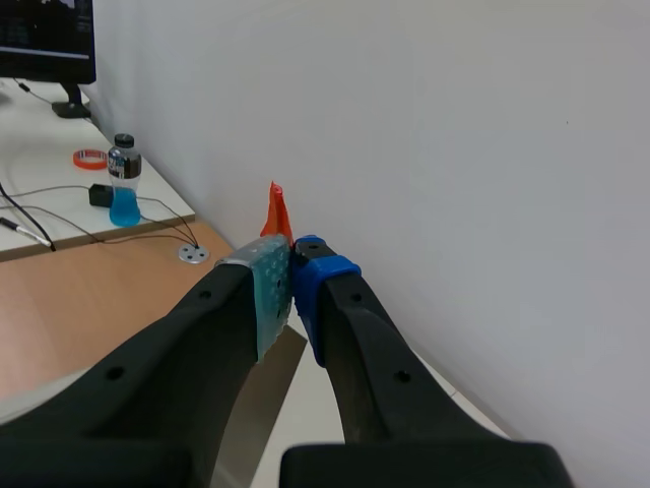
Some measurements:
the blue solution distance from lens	95.7cm
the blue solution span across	5.9cm
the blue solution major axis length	9.2cm
